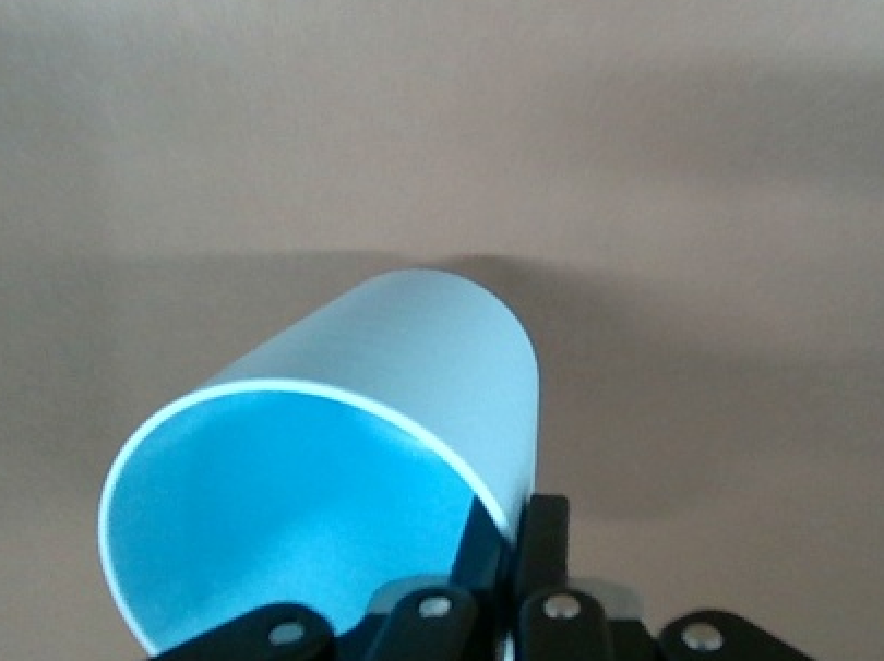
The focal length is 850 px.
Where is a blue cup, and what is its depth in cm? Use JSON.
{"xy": [337, 454], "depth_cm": 22.9}
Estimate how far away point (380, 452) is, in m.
0.236
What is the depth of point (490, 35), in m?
0.223
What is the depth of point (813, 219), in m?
0.238
